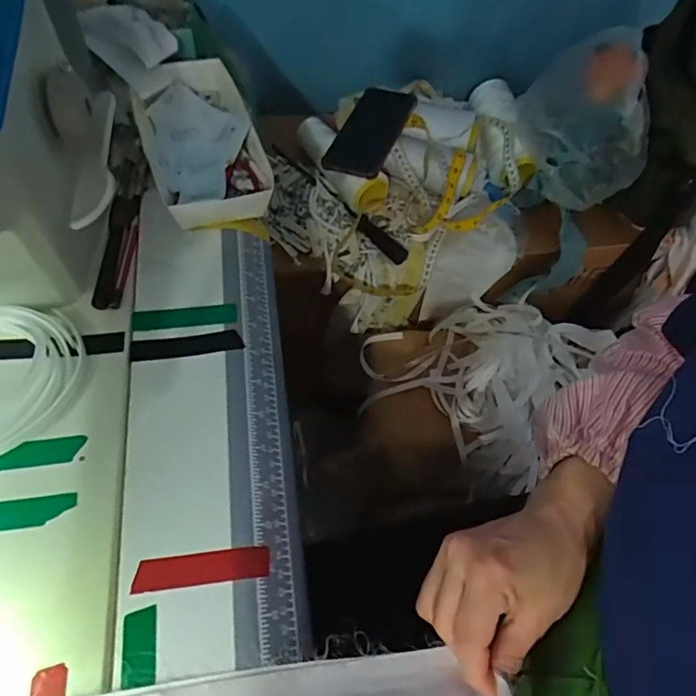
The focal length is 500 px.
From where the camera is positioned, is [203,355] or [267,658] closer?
[267,658]

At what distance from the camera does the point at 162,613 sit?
28.0 cm

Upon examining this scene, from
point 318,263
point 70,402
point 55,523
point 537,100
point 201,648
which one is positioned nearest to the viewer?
point 201,648

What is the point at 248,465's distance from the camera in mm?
328

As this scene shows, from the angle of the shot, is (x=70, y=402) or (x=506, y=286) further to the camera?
(x=506, y=286)

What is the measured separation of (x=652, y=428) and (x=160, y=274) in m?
0.351

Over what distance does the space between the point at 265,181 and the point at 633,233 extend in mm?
565

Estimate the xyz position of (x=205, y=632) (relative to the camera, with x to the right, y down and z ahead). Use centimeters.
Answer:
(-7.9, 15.6, 27.7)

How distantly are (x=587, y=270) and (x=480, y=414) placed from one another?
274 mm

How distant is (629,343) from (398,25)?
549mm

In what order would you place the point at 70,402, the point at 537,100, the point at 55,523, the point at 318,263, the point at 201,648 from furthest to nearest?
the point at 537,100 > the point at 318,263 > the point at 70,402 > the point at 55,523 > the point at 201,648

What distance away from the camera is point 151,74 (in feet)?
1.581

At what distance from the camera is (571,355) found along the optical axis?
718mm

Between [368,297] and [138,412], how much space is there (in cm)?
37.1

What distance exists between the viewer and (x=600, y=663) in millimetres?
290

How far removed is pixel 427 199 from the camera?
27.57 inches

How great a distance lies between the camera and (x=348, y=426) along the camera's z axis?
105.7 cm

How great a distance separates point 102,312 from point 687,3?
29.37 inches

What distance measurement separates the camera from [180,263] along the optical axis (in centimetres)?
40.8

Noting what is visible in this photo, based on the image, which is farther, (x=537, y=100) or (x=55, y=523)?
(x=537, y=100)

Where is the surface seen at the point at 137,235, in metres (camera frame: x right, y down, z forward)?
(-0.177, -0.095, 0.424)

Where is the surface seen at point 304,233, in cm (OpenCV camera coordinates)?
(-5.7, -15.1, 66.4)

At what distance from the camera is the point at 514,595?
0.932 ft
